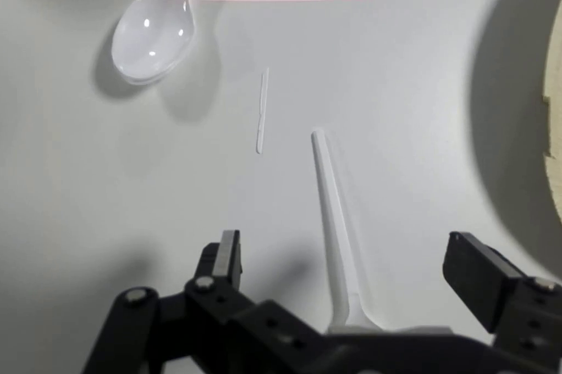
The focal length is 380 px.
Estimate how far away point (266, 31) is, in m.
0.217
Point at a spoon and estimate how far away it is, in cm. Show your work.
Pixel: (153, 34)
Edge pixels: (112, 42), (191, 42)
Span in pixels = 191 - 112 = 79 px
Actual span ≈ 4.0 cm
Depth = focal length · actual span / span in pixels = 380 · 4.0 / 79 = 19.2 cm
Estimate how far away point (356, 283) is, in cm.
21.9
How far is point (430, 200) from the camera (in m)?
0.220
